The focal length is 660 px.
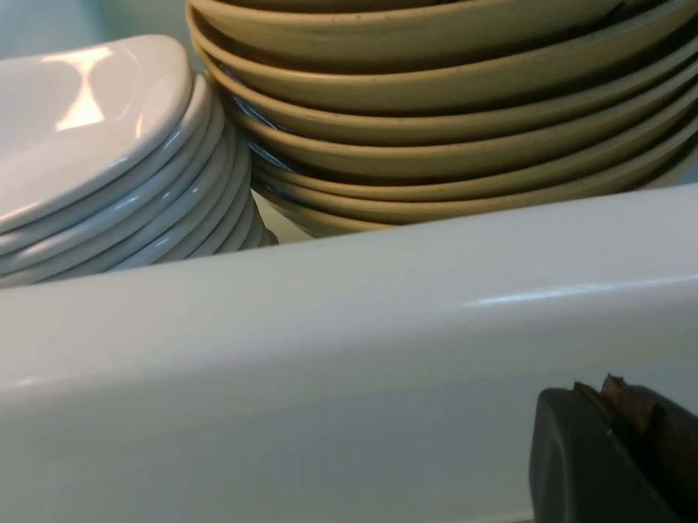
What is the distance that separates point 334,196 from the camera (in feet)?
0.82

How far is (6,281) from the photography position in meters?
0.20

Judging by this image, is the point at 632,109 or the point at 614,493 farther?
the point at 632,109

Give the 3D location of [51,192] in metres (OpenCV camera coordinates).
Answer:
(-0.084, -0.019, 0.186)

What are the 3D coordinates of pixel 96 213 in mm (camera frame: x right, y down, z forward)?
(-75, -14, 196)

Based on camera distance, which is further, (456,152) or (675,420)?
(456,152)

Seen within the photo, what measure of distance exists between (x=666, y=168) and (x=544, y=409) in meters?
0.17

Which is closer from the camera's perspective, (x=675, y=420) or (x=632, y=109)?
(x=675, y=420)

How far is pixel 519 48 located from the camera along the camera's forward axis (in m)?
0.20

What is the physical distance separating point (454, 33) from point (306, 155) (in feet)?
0.24

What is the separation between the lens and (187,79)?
237 mm

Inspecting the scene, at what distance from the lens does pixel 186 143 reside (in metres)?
0.22

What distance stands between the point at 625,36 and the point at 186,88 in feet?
0.48

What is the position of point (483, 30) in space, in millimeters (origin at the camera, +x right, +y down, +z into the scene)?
(40, -68, 195)

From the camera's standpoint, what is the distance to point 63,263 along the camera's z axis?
0.20 metres

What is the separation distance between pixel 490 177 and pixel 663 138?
2.60 inches

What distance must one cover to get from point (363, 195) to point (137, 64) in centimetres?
10.1

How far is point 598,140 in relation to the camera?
231 millimetres

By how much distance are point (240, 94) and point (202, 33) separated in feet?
0.09

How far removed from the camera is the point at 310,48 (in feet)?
0.70

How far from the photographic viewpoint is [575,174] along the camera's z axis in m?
0.24
